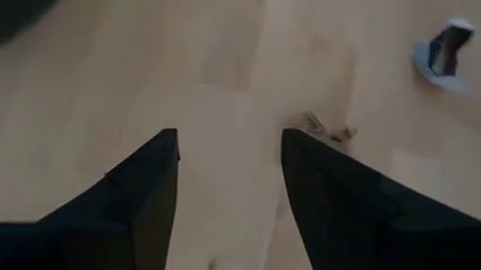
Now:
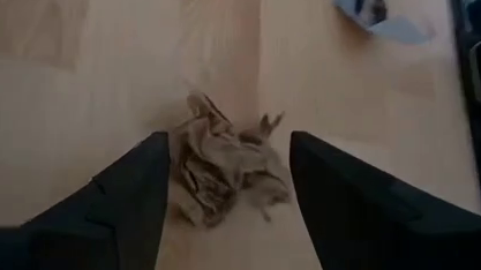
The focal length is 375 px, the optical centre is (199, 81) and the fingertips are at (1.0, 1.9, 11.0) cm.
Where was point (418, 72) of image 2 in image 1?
[479, 111]
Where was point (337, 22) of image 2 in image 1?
[413, 72]
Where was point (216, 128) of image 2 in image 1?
[316, 129]
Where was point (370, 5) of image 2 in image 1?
[442, 61]
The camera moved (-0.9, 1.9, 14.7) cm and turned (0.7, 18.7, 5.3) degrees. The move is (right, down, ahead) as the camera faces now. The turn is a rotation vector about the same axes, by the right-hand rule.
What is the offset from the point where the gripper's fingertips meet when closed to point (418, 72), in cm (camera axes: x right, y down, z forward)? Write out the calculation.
Match in image 1: (479, 111)
Lens distortion: small
Corrected for the turn = (479, 111) rotated by (-0.7, -18.7, -5.3) degrees = (323, 94)
Disparity in x = 323 - 418 = -95 px
Pixels from centre = 323 - 199 = 124 px
Depth = (focal length × move right - pixels from centre × move ahead) / disparity = (375 × (-0.9) - 124 × 14.7) / (-95) = (-337.5 - 1822.8) / (-95) = -2160.3 / (-95) = 22.7 cm
Right of the camera ≈ 13.4 cm
Down from the camera ≈ -0.6 cm
From the fingertips = (right, down, depth) - fingertips = (13.4, -0.6, 22.7) - (1.0, 1.9, 11.0) = (12.4, -2.5, 11.7) cm
Between the fingers? no
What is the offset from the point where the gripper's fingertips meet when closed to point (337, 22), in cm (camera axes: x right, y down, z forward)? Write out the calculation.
Match in image 1: (413, 72)
Lens distortion: small
Corrected for the turn = (413, 72) rotated by (-0.7, -18.7, -5.3) degrees = (271, 65)
Disparity in x = 271 - 337 = -66 px
Pixels from centre = 271 - 199 = 72 px
Depth = (focal length × move right - pixels from centre × move ahead) / disparity = (375 × (-0.9) - 72 × 14.7) / (-66) = (-337.5 - 1058.4) / (-66) = -1395.9 / (-66) = 21.2 cm
Right of the camera = (x - centre x) × depth / focal length = (337 - 199) × 21.2 / 375 = 7.8 cm
Down from the camera = (y - centre y) × depth / focal length = (22 - 81) × 21.2 / 375 = -3.3 cm
From the fingertips = (right, down, depth) - fingertips = (7.8, -3.3, 21.2) - (1.0, 1.9, 11.0) = (6.8, -5.2, 10.2) cm
Between the fingers? no
